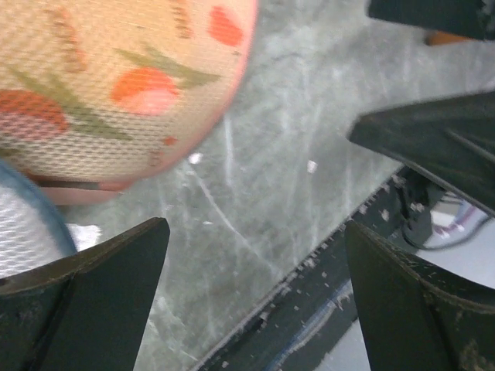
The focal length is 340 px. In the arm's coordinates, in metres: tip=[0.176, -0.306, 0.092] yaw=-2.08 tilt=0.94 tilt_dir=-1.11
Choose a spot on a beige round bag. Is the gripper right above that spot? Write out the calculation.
Beige round bag: at (90, 83)
Going straight down, the gripper lands at: (178, 196)
Offset right in the picture ≈ -0.056 m
Offset up in the picture ≈ 0.060 m
Picture right, in the arm's axes = (cos(yaw), sin(yaw)) = (cos(-2.08), sin(-2.08)) = (-0.487, -0.873)
Picture up, in the arm's axes = (-sin(yaw), cos(yaw)) = (0.873, -0.487)
Move = offset right × picture right + offset up × picture up = -0.056 × (-0.487, -0.873) + 0.060 × (0.873, -0.487) = (0.080, 0.020) m
New position = tip + move = (0.176, -0.306) + (0.080, 0.020) = (0.256, -0.286) m
Distance to move = √(0.080² + 0.020²) = 0.082 m
Lined up (within 0.02 m)? 0.082 ≥ 0.02, so no
